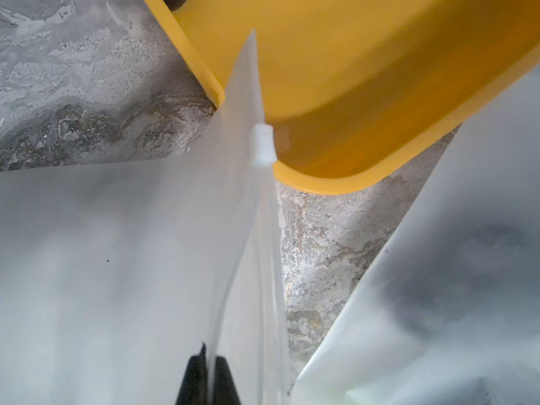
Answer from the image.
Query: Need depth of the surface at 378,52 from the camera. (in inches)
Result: 9.6in
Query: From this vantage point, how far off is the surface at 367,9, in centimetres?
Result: 24.3cm
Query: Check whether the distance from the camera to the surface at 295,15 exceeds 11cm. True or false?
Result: True
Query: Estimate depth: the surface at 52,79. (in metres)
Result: 0.190m
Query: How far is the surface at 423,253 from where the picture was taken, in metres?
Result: 0.215m
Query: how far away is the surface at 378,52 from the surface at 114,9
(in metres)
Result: 0.198m
